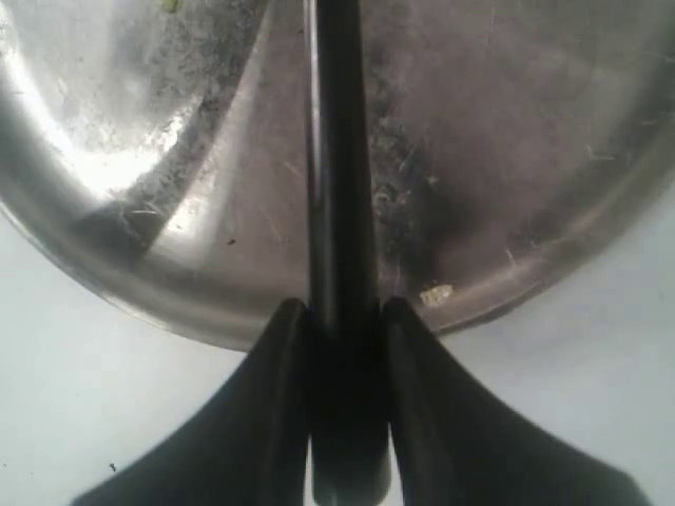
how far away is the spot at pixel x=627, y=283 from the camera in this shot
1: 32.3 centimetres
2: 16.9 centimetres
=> 2
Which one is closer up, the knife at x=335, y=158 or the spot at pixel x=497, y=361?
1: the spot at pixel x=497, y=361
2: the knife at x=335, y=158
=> 2
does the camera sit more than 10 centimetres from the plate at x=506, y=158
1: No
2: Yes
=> 2
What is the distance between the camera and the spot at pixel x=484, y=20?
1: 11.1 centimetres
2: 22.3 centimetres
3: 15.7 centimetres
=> 3
